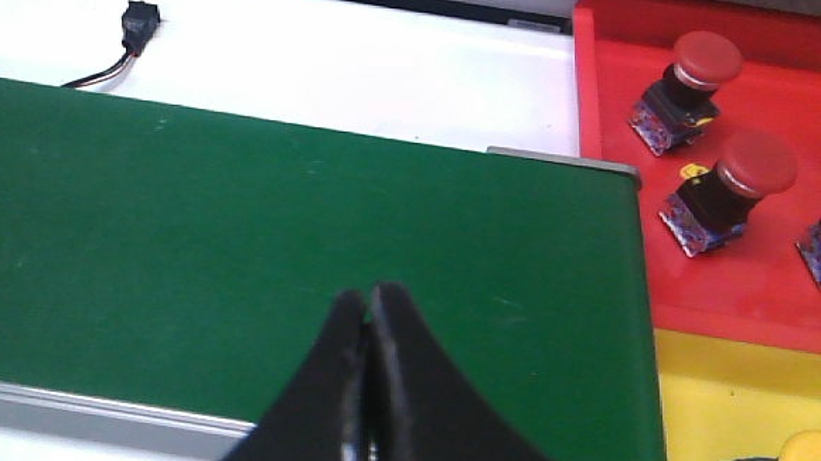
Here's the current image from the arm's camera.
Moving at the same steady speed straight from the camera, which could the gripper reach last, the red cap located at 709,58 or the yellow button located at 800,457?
The red cap.
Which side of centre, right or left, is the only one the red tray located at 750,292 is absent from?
Left.
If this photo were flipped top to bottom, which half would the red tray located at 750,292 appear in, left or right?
Right.
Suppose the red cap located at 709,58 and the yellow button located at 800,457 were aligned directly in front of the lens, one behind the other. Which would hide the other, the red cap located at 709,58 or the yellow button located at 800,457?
The yellow button.
